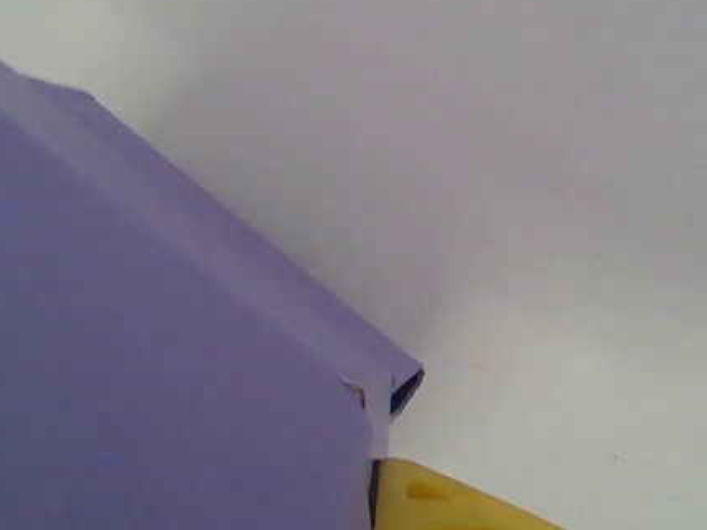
What's the distance to point (535, 53) from the camera position?

Roughly 249mm

What depth does the camera see point (568, 270) at?

Roughly 234mm

Tell me how far into the scene point (658, 53) sits, measured from the camera.

Roughly 242mm

What's the camera's distance to point (462, 151)?

Roughly 246mm

Find the depth of point (591, 78).

Roughly 244mm

Work out how far point (320, 244) is from the camera's viewpoint.

Roughly 248mm

Does point (454, 164) fall at a range of less than 170mm from the camera? Write 1 for yes and 0 for no.

0

